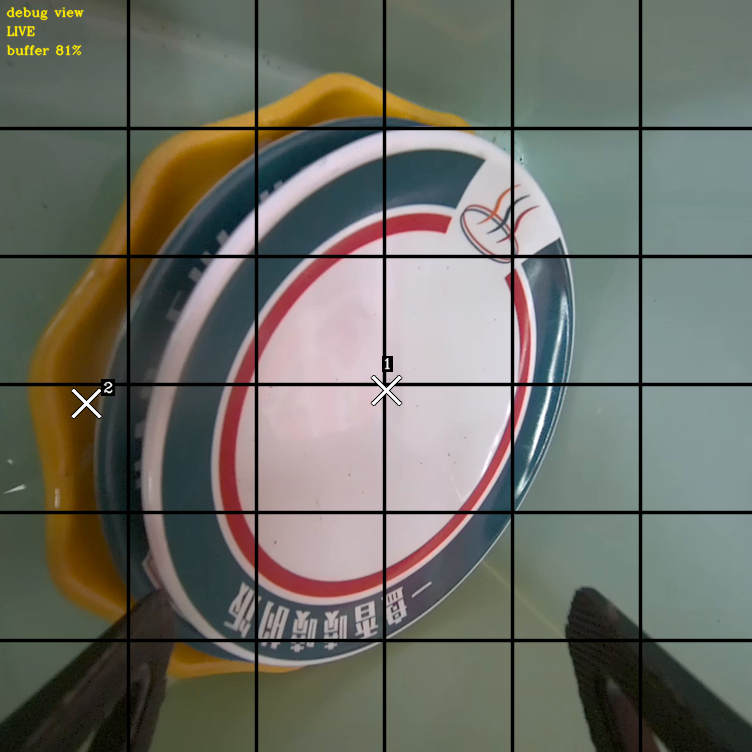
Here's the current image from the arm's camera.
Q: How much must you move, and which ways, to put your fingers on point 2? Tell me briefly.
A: Move the gripper 6.5 cm to the left, 3.7 cm up and 2.3 cm forward.
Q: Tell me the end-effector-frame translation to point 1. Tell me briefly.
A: You'd move 0.6 cm to the right, 1.7 cm up and 6.4 cm forward.
